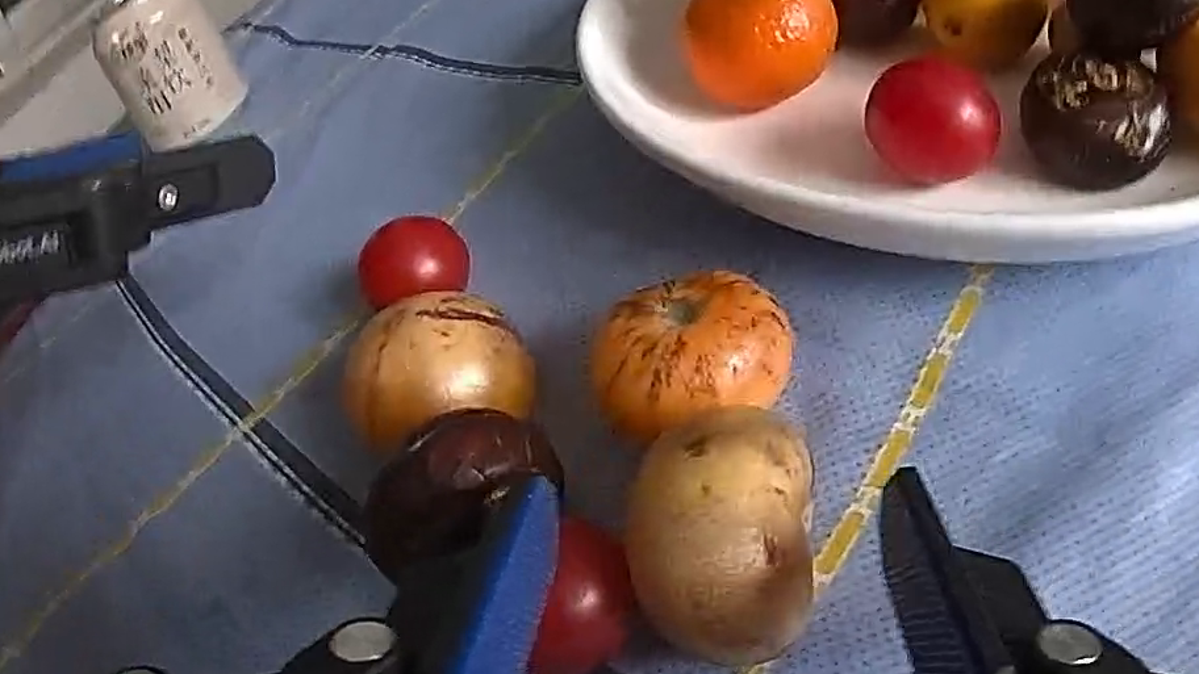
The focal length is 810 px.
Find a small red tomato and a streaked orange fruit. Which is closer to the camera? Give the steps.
Small red tomato: at (414, 263), depth ≈ 19.9 cm
Streaked orange fruit: at (693, 355), depth ≈ 15.1 cm
Comparison: 15.1 < 19.9
Closer to the camera: streaked orange fruit
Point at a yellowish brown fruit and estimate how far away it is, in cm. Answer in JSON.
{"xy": [723, 539], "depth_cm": 11.7}
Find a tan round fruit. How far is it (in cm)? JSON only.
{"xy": [441, 375], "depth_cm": 16.0}
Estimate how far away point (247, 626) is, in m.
0.153
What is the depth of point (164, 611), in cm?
15.8
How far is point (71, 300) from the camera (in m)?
0.283
